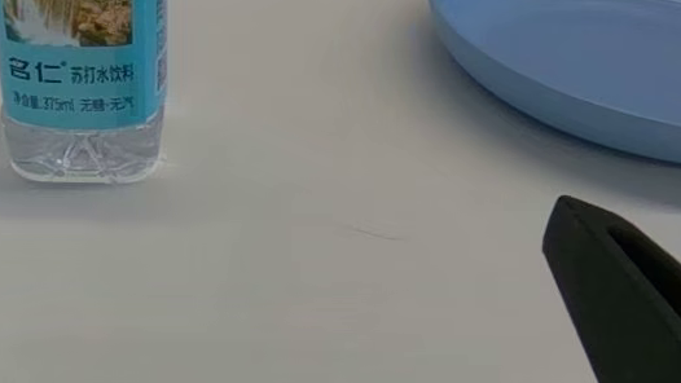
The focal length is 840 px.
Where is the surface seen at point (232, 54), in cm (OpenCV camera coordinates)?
(-5.1, -6.2, 38.6)

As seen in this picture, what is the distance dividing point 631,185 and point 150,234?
0.592 feet

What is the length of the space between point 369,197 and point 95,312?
0.11m

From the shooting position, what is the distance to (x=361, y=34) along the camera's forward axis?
0.42 meters

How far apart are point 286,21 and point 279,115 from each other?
8.9 centimetres

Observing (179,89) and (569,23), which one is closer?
(179,89)

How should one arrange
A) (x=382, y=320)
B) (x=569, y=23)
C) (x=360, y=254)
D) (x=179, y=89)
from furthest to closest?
(x=569, y=23) → (x=179, y=89) → (x=360, y=254) → (x=382, y=320)

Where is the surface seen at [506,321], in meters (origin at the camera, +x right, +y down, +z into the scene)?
(0.049, 0.040, 0.266)

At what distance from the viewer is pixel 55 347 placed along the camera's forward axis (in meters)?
0.23

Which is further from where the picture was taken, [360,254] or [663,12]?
[663,12]

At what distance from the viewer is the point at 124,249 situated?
26.7cm

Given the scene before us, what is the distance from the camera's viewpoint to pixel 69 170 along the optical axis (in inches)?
11.31

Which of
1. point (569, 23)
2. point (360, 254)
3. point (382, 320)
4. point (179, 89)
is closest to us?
point (382, 320)

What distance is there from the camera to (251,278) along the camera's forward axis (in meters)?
0.26

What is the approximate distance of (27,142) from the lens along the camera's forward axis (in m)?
0.28

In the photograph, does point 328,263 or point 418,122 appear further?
point 418,122

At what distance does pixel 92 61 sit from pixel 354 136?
0.382 ft

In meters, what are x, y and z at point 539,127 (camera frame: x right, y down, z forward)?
(0.078, -0.025, 0.363)

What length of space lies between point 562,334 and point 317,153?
11.5cm

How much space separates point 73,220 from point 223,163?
64 mm

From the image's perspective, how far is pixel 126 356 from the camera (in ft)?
0.75

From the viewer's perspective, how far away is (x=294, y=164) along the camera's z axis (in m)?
0.32

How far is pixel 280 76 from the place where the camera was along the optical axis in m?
0.38
